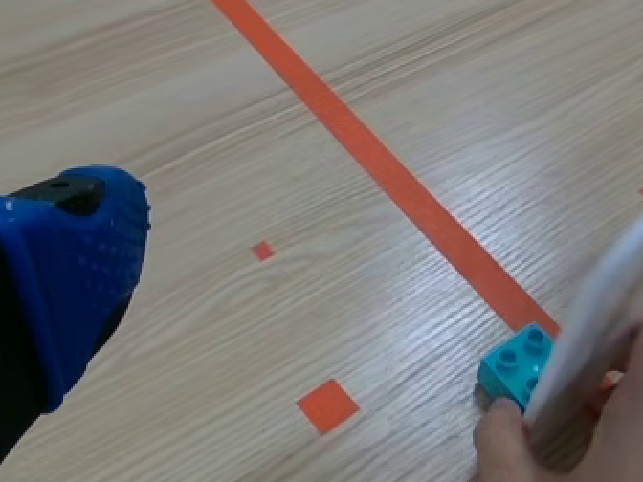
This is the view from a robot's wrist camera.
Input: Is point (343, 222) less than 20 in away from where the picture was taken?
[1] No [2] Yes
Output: 2
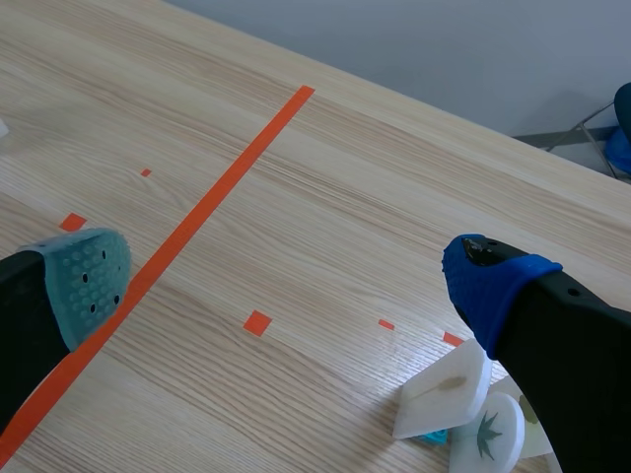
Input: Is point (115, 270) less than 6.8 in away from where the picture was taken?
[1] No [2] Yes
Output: 2
